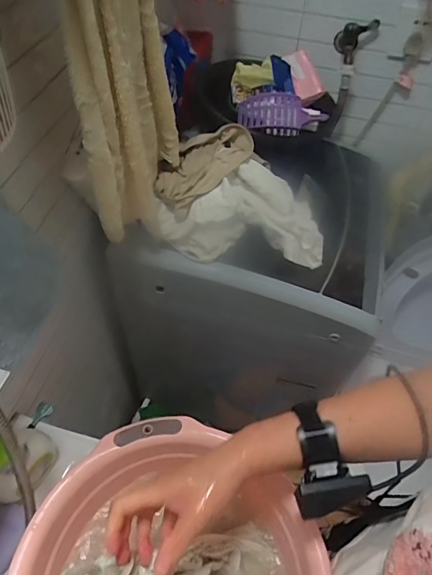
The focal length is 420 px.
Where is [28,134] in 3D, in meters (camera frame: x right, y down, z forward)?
(-0.251, -0.206, 0.558)

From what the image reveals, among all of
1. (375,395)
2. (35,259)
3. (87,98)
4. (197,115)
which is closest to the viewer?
(375,395)

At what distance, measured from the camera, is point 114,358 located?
113.9 cm

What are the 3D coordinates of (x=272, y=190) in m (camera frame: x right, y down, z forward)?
(0.096, -0.164, 0.704)

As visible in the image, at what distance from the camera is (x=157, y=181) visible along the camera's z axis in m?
0.686

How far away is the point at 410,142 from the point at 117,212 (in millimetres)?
777

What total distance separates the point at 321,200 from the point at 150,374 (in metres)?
0.694

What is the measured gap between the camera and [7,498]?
21.33 inches

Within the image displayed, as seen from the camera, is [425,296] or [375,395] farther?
[425,296]

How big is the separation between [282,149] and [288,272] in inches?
10.00

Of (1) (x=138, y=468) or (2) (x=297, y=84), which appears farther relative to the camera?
(2) (x=297, y=84)

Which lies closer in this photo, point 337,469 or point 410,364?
point 337,469

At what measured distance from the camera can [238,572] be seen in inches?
20.98

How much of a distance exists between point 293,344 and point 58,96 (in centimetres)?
57.8

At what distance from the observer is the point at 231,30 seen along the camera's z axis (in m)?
0.852

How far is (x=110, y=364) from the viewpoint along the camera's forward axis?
3.749 feet

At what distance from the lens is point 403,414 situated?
38.4 centimetres

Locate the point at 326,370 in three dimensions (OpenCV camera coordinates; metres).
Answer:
(0.237, 0.178, 0.896)

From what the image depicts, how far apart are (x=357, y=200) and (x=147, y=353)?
0.685m

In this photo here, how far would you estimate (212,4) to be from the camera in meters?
0.742

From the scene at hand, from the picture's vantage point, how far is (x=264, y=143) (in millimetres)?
779

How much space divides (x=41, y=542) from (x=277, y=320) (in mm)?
487

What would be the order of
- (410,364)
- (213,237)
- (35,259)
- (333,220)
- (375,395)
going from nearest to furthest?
(375,395)
(35,259)
(213,237)
(333,220)
(410,364)
